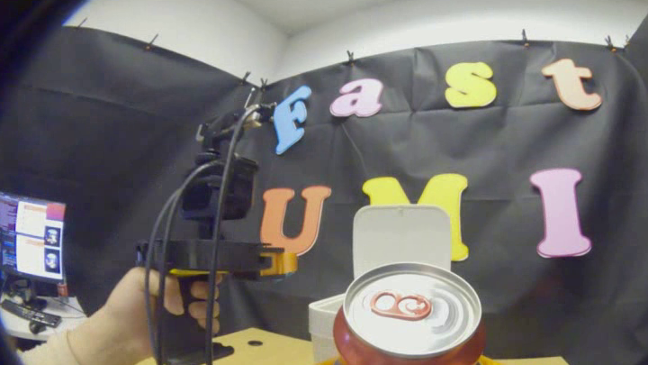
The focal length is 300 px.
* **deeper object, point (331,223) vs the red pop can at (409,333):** Point (331,223)
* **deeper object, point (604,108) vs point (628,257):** Point (604,108)
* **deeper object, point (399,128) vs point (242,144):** Point (242,144)
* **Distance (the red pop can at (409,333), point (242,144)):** 1.434 m
